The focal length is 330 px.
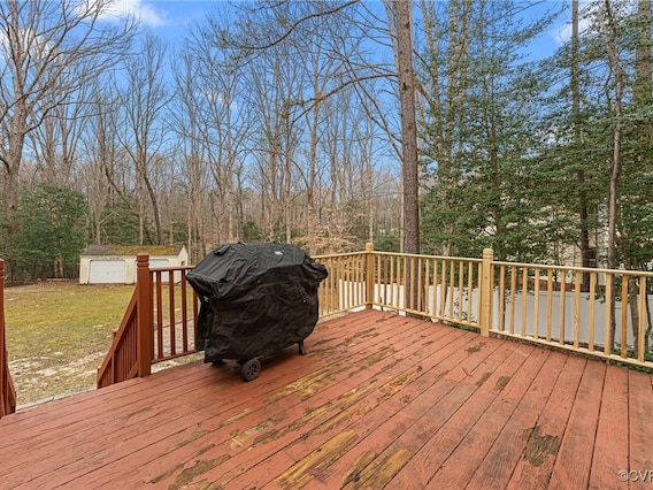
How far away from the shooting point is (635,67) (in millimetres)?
4452

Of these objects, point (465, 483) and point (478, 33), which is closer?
point (465, 483)

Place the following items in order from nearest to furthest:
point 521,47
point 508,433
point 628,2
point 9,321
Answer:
point 508,433 → point 628,2 → point 521,47 → point 9,321

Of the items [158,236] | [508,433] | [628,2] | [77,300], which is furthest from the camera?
[158,236]

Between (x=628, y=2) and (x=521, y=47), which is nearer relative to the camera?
(x=628, y=2)

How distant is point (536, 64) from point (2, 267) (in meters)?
7.21

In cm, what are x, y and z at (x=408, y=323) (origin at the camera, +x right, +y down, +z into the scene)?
(105, 101, 422)

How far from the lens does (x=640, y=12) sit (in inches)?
172

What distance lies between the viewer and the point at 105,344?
604 centimetres

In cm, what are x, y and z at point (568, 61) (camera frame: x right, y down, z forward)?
(371, -282, 506)

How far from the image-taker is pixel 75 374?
15.6 feet

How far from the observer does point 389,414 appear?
7.11ft

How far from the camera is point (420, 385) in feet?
8.47

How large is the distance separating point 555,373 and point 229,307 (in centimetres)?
282

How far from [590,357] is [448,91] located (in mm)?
5080

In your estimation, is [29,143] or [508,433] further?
[29,143]

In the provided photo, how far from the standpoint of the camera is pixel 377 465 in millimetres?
1692

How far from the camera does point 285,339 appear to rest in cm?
285

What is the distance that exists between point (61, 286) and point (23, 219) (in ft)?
9.78

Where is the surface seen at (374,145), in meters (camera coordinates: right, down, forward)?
(2.25, -4.73, 15.53)

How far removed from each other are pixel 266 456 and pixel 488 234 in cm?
547

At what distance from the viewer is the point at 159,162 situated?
1724cm

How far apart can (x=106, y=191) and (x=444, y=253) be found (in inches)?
669
